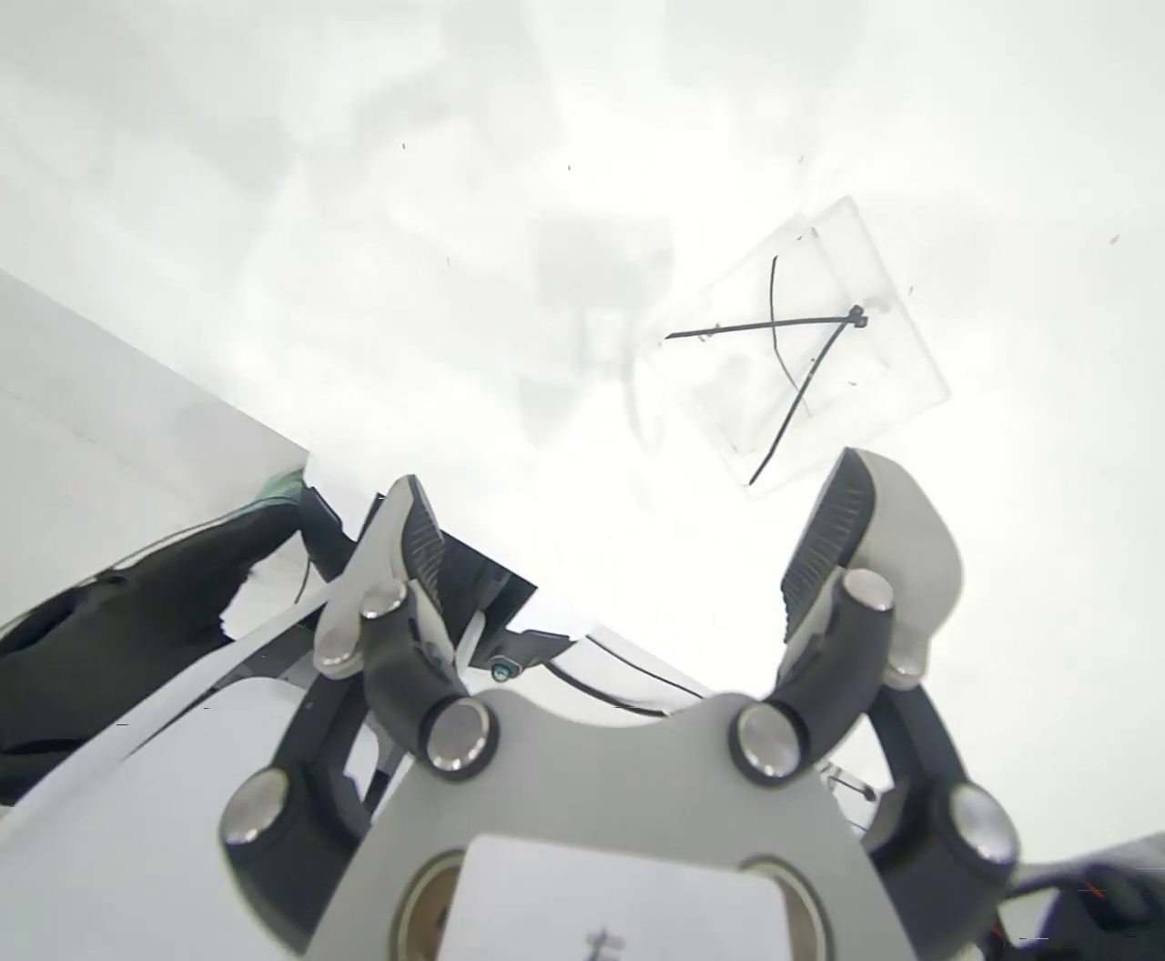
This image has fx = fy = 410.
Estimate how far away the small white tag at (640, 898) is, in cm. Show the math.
True span ≈ 3.8 cm
Edges: (453, 898), (782, 898)
Span in the image = 782 − 453 = 329 px
Distance from the camera = focal length × true span / span in the image = 410 × 3.8 / 329 = 4.7 cm
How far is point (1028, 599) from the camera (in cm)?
24.3
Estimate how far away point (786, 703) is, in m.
0.06
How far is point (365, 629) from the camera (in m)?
0.07
